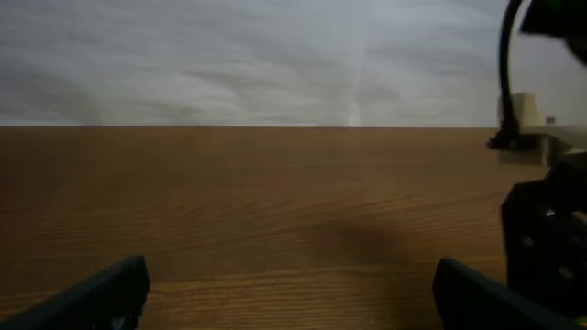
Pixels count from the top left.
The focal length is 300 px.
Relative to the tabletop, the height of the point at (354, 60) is 14.6 centimetres.
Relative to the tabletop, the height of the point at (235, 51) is 15.3 centimetres.
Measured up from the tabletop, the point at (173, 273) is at 0.0 centimetres.
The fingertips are 17.6 centimetres off the tabletop.
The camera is 25.5 centimetres above the tabletop.
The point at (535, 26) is 24.9 centimetres above the tabletop.
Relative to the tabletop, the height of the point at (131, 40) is 16.6 centimetres.
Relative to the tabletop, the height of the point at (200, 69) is 11.7 centimetres.
